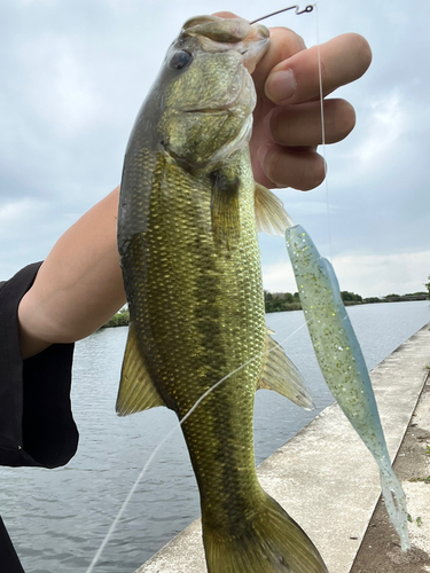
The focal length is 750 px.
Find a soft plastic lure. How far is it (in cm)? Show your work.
Position in the image: (343, 362)
Endpoints: (292, 227), (409, 546)
Apparent size = sqrt((409 - 292)^2 + (546 - 227)^2) = 340 px
Real size: about 12.0 cm
Depth = focal length * real size / apparent size = 750 * 12.0 / 340 = 26.5 cm
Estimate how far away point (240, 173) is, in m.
0.299
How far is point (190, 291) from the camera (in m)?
0.290
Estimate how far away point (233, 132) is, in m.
0.306
